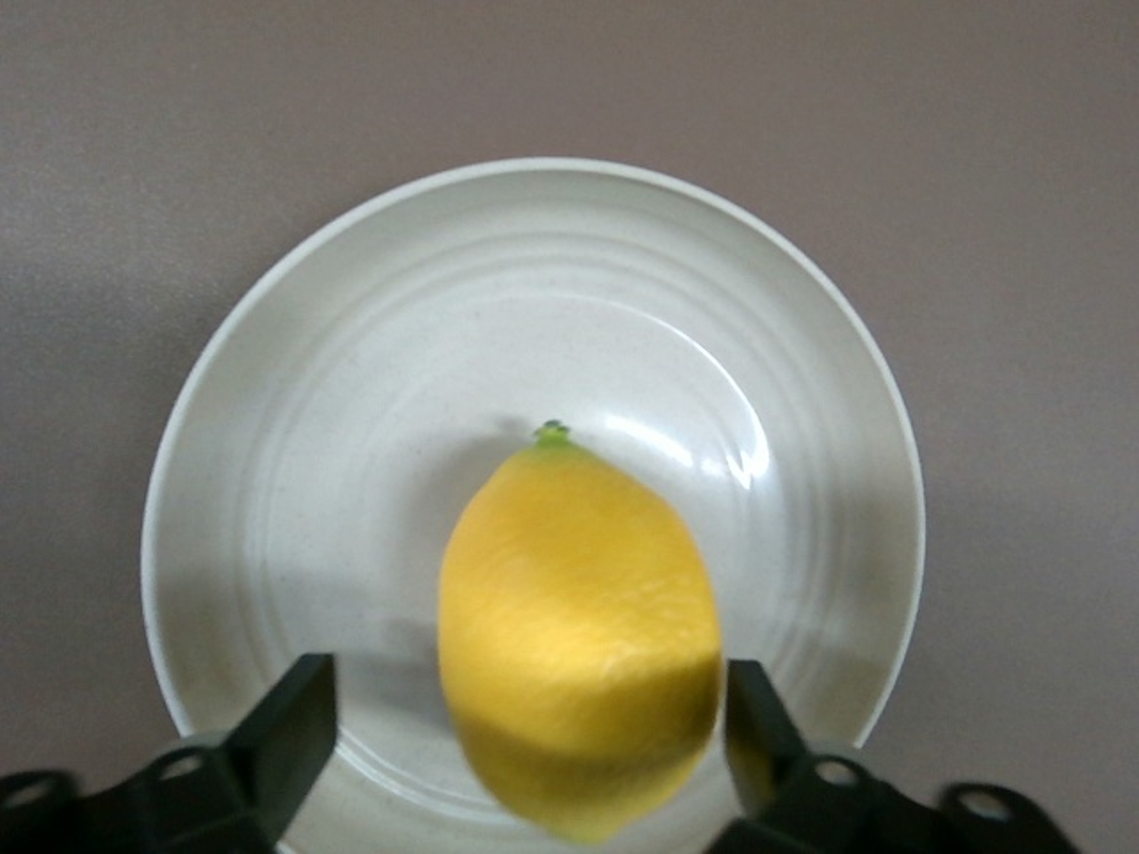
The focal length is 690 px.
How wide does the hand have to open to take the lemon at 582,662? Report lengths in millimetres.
67 mm or so.
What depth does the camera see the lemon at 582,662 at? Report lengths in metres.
0.128 m, roughly.
